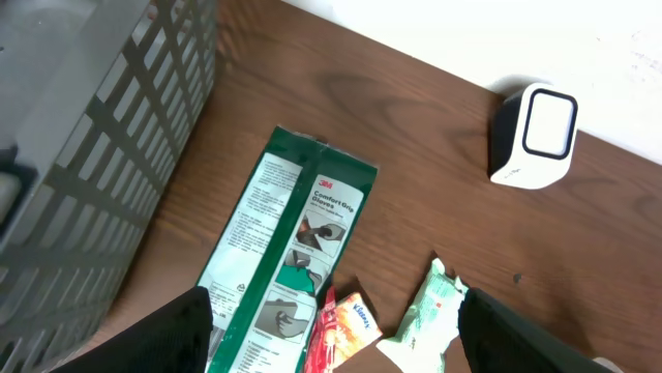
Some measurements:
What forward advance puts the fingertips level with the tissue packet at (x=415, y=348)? The forward distance from the fingertips along the approach axis to the tissue packet at (x=415, y=348) is 17.7 cm.
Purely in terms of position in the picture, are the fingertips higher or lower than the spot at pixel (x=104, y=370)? The fingertips are higher in the picture.
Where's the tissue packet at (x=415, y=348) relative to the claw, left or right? To line up with the tissue packet at (x=415, y=348), the gripper must shift right.
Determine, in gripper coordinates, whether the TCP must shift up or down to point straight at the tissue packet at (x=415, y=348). In the gripper's frame, pointing straight at the tissue packet at (x=415, y=348) requires the gripper to move down.
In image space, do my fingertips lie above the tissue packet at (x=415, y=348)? Yes.
